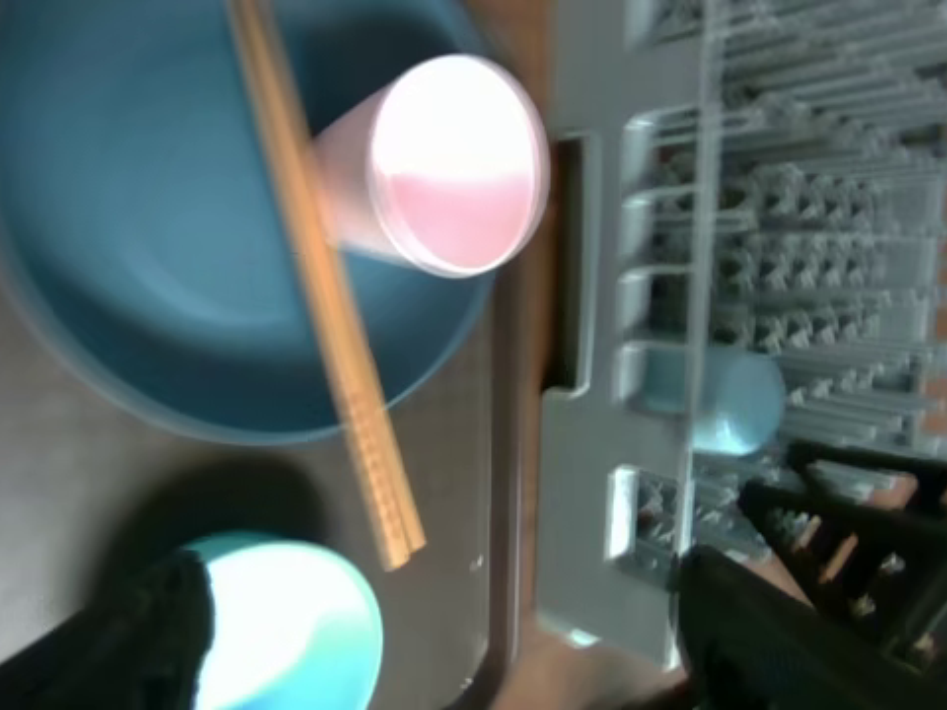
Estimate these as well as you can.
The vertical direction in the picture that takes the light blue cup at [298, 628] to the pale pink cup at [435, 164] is up.
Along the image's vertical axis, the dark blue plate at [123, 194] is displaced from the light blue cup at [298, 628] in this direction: up.
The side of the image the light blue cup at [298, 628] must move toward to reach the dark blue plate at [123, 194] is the left.
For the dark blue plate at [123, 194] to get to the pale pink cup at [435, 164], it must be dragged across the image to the right.
